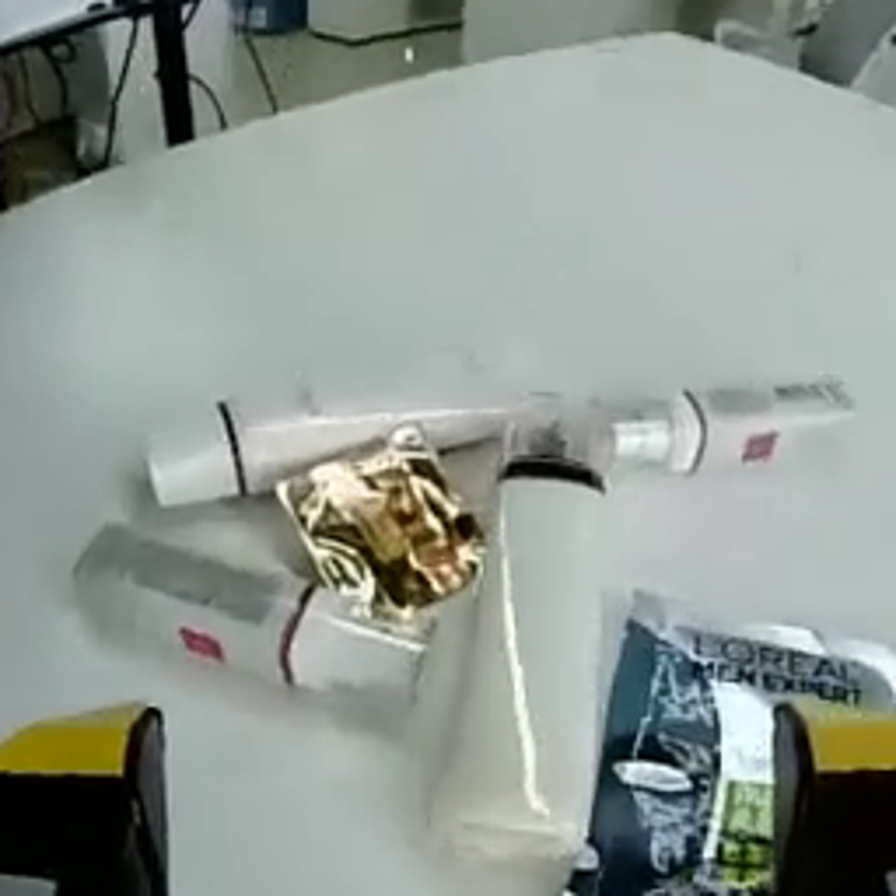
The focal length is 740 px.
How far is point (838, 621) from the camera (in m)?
0.25
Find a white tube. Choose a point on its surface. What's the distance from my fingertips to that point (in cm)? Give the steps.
Where the fingertips would meet: pixel (533, 688), depth ≈ 12.8 cm
White tube: pixel (526, 726), depth ≈ 17.8 cm
Forward = object depth - fingertip depth = 17.8 - 12.8 = 5.0 cm
Right of the fingertips ≈ 0.3 cm
Down from the fingertips ≈ 3.3 cm
Straight-line distance = √(forward² + right² + down²) = √(5.0² + 0.3² + 3.3²) = 6.0 cm
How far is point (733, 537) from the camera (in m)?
0.28
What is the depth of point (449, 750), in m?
0.18
